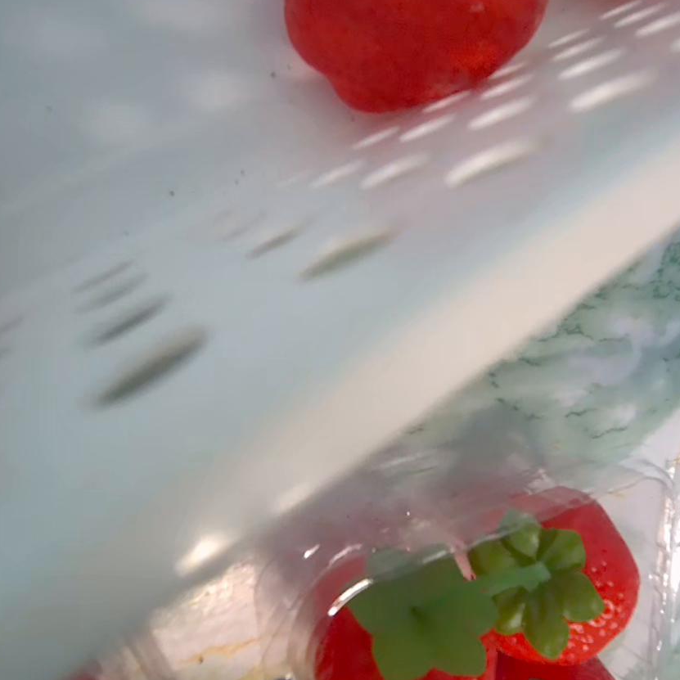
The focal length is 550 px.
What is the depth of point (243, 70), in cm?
9.6
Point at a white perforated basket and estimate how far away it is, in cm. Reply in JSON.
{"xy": [177, 206], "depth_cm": 9.6}
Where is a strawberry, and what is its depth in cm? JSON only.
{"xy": [407, 15], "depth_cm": 7.9}
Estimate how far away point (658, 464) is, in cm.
18.3
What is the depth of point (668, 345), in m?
0.17
